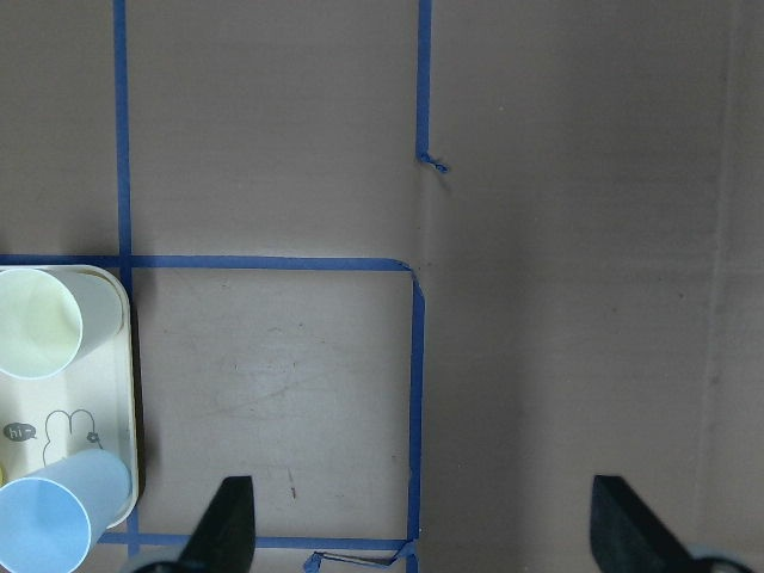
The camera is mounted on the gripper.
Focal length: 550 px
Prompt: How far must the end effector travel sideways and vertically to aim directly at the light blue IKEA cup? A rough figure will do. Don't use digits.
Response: eleven inches to the left, six inches down

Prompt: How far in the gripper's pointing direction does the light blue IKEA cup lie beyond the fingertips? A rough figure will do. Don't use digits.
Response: ten inches

